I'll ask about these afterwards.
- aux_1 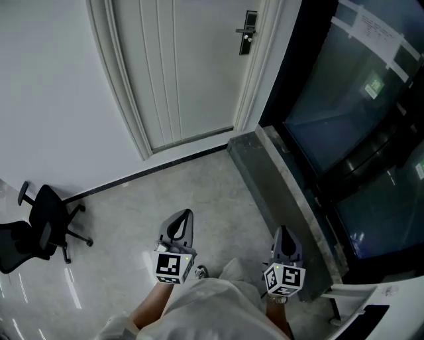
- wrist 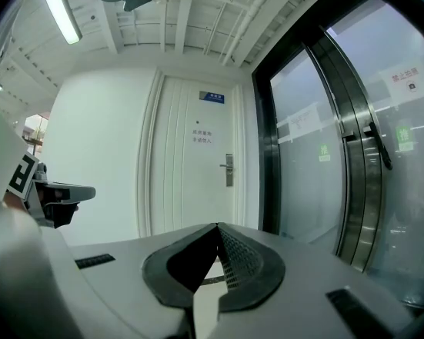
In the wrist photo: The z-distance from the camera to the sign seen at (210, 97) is 115.6 cm.
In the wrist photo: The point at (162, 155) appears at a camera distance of 101.0 cm.
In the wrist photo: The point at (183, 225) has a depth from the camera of 102.2 cm.
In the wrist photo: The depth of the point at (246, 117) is 121.8 cm.
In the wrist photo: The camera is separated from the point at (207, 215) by 108.2 cm.
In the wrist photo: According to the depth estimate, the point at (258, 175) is 121.0 cm from the camera.
